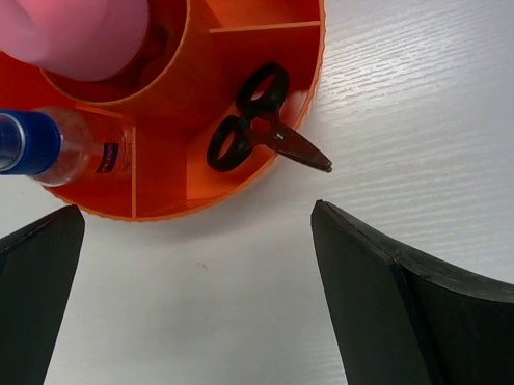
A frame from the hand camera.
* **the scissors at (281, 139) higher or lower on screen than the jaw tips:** higher
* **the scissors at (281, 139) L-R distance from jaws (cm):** right: 3.0
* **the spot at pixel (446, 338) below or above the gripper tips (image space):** below
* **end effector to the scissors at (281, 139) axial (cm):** 1.4
